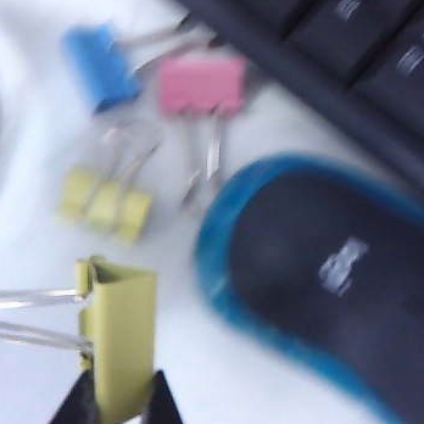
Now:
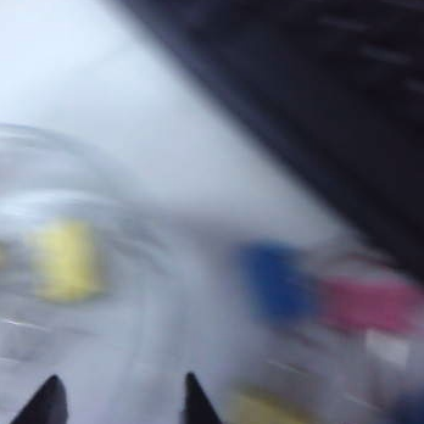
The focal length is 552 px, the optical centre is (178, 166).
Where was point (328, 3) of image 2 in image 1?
out of view
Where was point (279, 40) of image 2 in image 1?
out of view
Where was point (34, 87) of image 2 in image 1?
out of view
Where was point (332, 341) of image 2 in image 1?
[164, 125]
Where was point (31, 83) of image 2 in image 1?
out of view
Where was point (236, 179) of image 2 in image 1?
out of view
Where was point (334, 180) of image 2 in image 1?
out of view
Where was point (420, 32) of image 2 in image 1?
out of view
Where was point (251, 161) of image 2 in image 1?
out of view
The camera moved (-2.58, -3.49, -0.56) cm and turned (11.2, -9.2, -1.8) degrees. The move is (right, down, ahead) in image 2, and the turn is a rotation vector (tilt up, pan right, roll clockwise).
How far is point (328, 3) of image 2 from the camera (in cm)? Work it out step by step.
Same point in image 1: out of view, so can't triangulate
Depth ~ 19.6 cm
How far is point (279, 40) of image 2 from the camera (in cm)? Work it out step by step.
Same point in image 1: out of view, so can't triangulate
Depth ~ 19.4 cm
